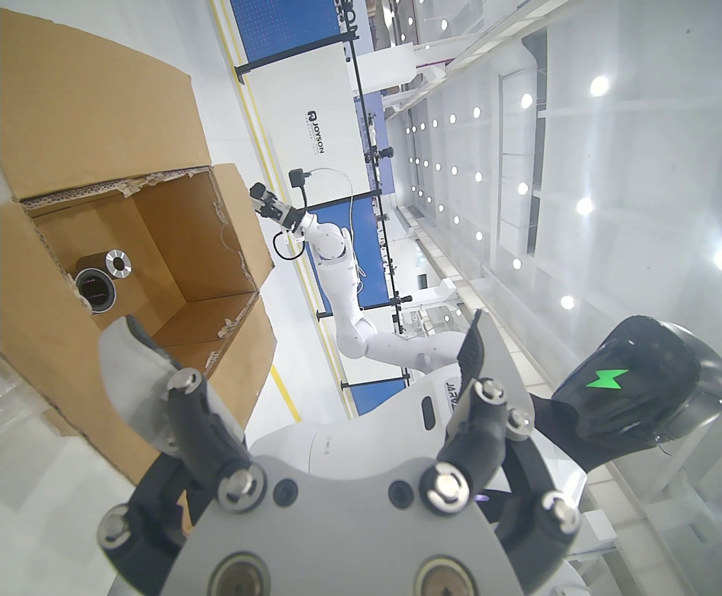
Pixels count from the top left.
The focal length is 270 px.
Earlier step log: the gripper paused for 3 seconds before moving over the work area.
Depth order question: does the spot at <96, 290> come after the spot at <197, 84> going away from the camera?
no

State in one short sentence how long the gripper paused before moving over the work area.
The gripper paused for 3 seconds.

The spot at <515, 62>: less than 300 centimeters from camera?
no

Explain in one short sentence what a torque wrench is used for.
A torque wrench is used to tighten a fastener to a set torque.

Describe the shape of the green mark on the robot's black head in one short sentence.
It is shaped like a lightning bolt.

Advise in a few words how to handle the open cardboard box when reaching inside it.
Avoid catching the flaps.

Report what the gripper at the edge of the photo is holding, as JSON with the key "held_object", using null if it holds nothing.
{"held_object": null}

